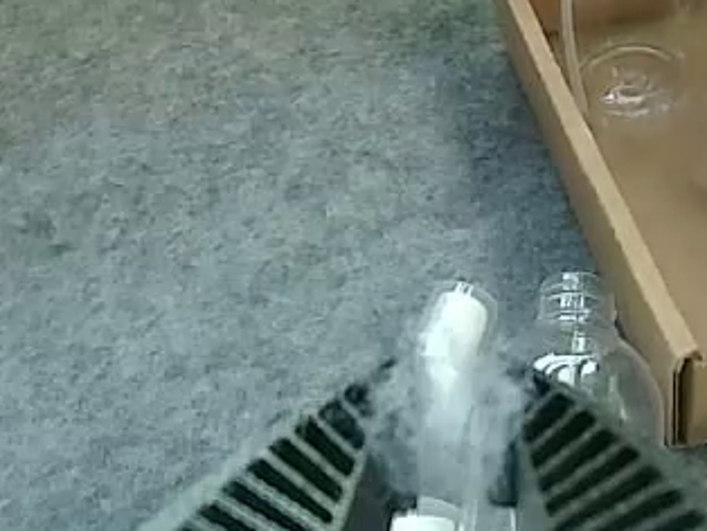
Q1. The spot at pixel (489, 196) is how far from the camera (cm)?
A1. 29.3 centimeters.

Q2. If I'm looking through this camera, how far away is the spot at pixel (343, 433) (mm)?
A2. 121 millimeters.

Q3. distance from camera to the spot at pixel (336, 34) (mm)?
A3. 349 millimeters.

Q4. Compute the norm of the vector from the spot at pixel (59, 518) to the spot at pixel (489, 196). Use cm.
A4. 14.2 centimeters.

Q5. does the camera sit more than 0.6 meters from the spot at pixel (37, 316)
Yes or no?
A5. No.

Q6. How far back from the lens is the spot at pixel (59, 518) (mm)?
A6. 262 millimeters.

